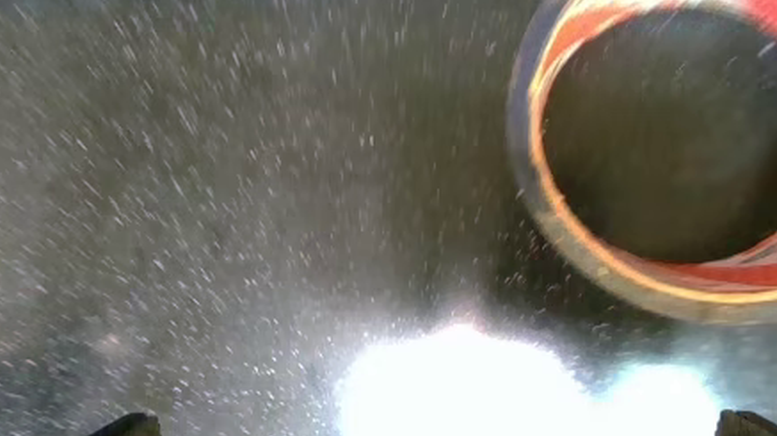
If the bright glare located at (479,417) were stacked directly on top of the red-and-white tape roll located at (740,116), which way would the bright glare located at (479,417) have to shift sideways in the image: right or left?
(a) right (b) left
(a)
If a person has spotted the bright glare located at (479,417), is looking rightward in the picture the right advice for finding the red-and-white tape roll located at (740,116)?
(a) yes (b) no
(a)
